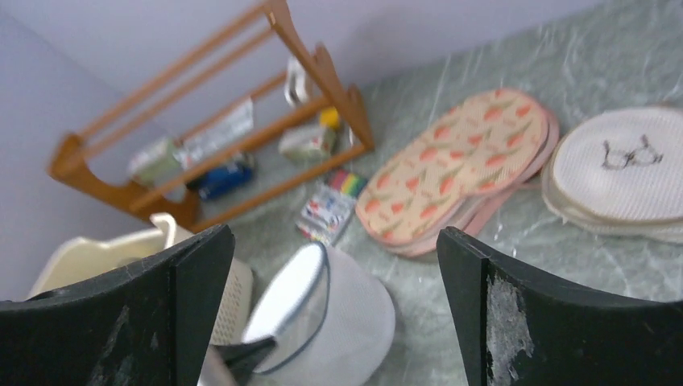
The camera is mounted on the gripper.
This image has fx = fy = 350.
The length of the laundry bag at (442,185) is about 31.1 centimeters.
